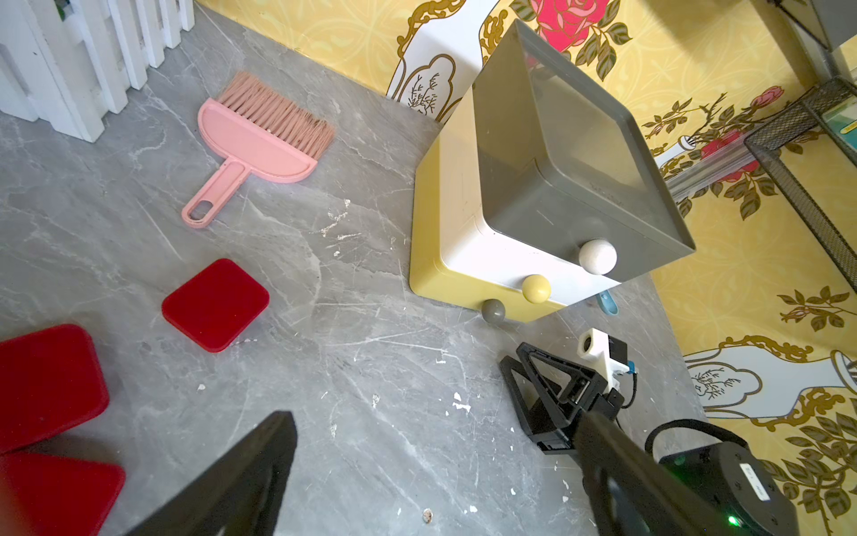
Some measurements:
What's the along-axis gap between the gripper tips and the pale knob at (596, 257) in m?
0.162 m.
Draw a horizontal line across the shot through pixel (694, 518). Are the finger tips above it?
Yes.
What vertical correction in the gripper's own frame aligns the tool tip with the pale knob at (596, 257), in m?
Down by 0.024 m.
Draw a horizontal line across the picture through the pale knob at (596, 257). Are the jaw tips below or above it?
Below.
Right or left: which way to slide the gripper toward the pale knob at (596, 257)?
Right.
